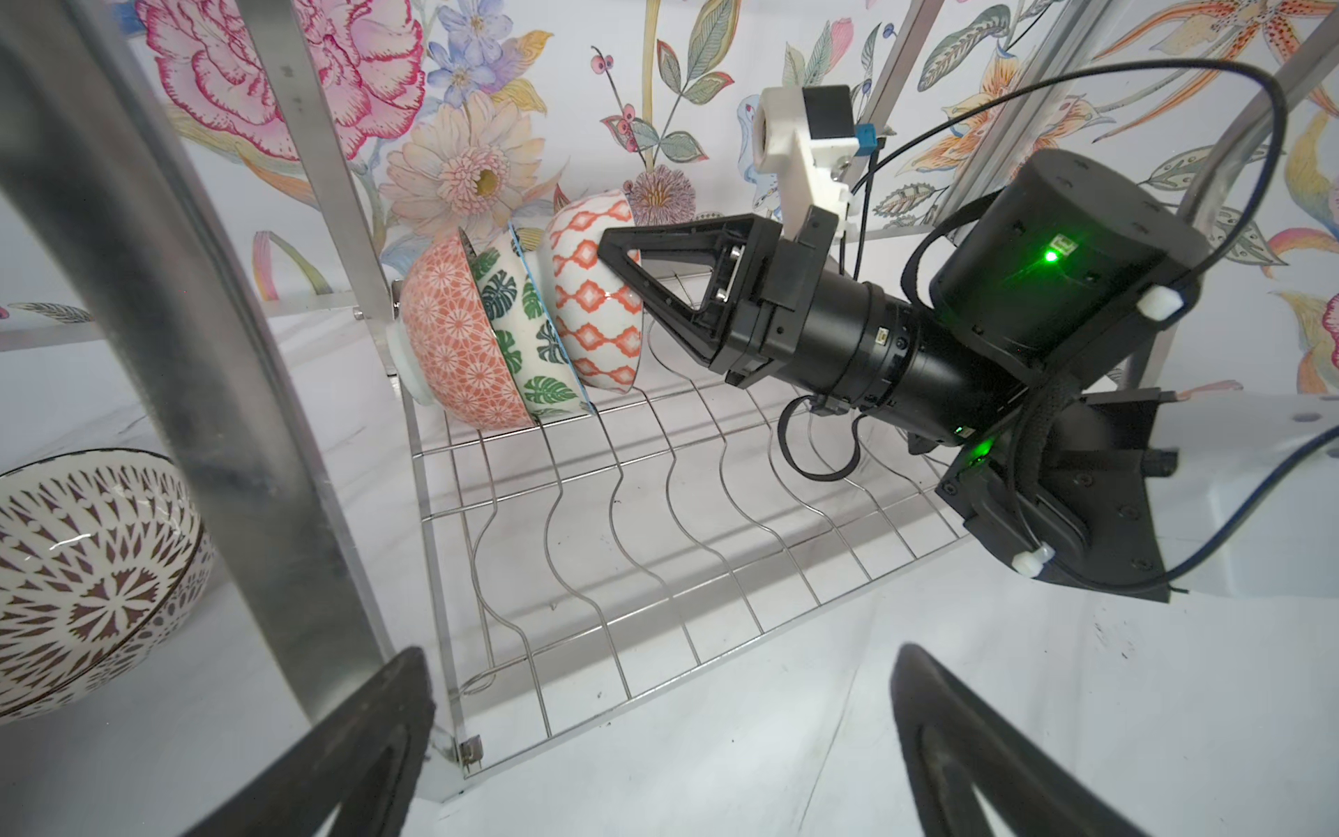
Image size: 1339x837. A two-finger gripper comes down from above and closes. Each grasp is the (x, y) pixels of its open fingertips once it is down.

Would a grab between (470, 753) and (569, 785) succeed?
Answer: Yes

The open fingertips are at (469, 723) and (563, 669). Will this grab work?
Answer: No

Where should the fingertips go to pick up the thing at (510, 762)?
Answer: [[455, 794], [604, 711]]

